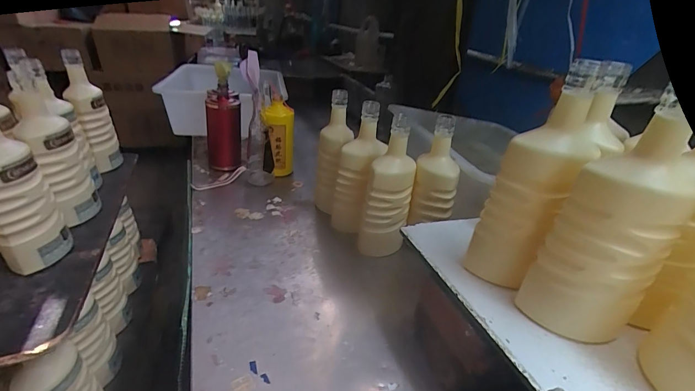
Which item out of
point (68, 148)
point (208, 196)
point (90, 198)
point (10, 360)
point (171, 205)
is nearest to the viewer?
point (10, 360)

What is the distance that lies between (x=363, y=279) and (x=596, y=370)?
1.111 ft

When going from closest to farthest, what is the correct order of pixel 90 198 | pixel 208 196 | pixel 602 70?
1. pixel 602 70
2. pixel 90 198
3. pixel 208 196

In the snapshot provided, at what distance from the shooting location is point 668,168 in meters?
0.295

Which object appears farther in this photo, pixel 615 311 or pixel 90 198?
pixel 90 198

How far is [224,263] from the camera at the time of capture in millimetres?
589

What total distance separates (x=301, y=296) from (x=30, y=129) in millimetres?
458

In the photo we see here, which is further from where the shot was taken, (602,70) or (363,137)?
(363,137)

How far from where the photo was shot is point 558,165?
354 millimetres

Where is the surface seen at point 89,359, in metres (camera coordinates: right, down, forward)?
(-0.425, 0.269, 0.572)

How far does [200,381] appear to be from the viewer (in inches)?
15.88

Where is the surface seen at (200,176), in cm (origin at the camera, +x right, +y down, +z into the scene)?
(-35.7, -4.6, 84.4)

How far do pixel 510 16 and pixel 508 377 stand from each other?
585 millimetres

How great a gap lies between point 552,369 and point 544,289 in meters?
0.075

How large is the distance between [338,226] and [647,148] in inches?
20.19

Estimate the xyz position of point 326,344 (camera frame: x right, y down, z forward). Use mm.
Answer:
(-28, 201, 470)

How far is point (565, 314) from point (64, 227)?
681mm

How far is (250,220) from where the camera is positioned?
0.714 meters

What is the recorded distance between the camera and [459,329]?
0.393 m

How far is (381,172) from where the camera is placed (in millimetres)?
578

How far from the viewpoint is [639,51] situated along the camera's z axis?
2.461 ft

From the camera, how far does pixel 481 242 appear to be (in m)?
0.428

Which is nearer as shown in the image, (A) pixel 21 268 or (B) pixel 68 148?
(A) pixel 21 268
